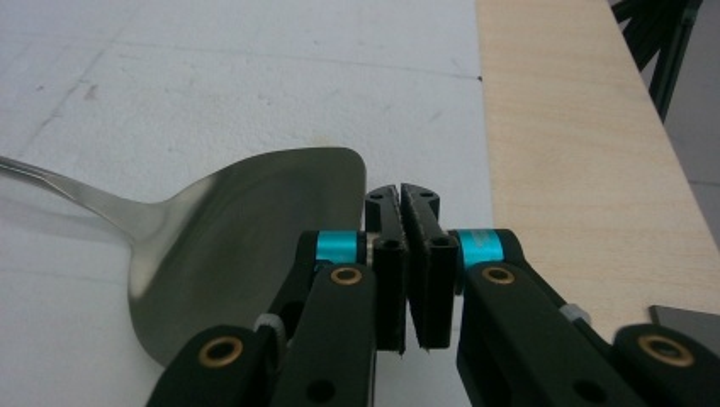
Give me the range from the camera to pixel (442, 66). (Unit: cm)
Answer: ~19.0 cm
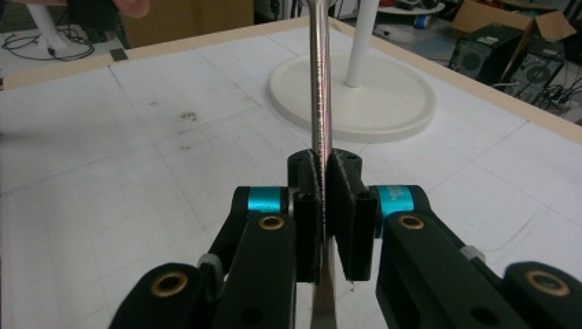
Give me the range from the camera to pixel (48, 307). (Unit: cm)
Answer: ~18.0 cm
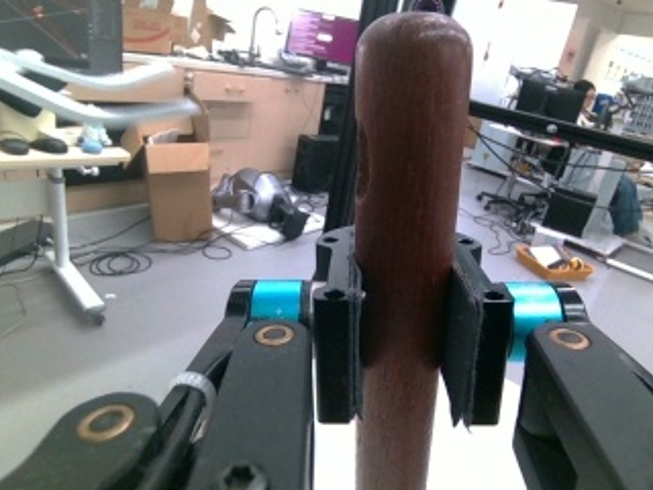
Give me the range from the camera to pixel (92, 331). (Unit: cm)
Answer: ~158.7 cm
